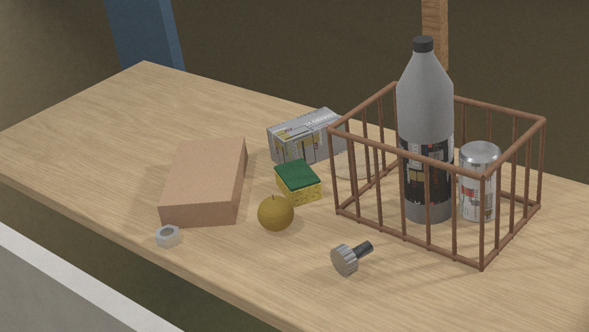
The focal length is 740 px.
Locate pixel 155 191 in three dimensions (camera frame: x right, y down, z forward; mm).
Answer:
(-267, 49, 1420)

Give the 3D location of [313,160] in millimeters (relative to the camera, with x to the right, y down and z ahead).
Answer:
(37, -11, 1428)

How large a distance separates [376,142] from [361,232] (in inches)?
6.94

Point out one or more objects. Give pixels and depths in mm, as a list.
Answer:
- box (204, 183): 1324 mm
- sponge (298, 182): 1311 mm
- bottle (426, 132): 1134 mm

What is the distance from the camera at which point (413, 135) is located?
3.759 feet

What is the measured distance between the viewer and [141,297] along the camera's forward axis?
2.31 m

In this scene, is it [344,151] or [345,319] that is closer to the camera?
[345,319]

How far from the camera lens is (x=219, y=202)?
1.27 m

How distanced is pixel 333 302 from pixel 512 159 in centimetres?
33.8

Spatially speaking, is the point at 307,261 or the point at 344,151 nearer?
the point at 307,261

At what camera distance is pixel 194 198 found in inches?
50.65

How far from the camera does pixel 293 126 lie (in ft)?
4.67

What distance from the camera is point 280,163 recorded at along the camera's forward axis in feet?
4.68

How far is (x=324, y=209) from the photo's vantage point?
1302 millimetres

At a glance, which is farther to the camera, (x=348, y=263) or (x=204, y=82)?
(x=204, y=82)

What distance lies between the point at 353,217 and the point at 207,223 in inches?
10.08

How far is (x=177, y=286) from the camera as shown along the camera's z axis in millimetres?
2330

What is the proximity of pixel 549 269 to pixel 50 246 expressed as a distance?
195.3 centimetres
